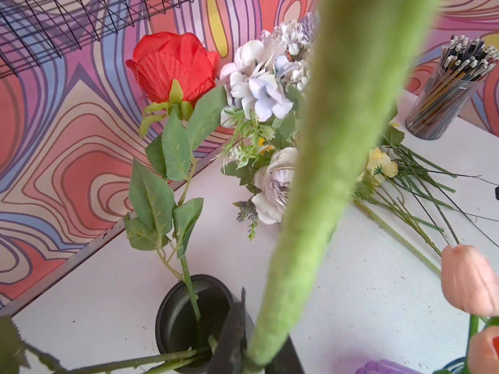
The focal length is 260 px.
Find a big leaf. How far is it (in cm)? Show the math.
Location: (177, 155)
Endpoints: (172, 115), (180, 180)
Size in pixels = sqrt((180 - 172)^2 + (180 - 115)^2) = 65 px
Physical size ≈ 4.9 cm
Depth = focal length * physical size / size in pixels = 260 * 4.9 / 65 = 19.6 cm
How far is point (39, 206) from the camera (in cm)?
39.9
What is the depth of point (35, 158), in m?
0.363
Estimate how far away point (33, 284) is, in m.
0.461
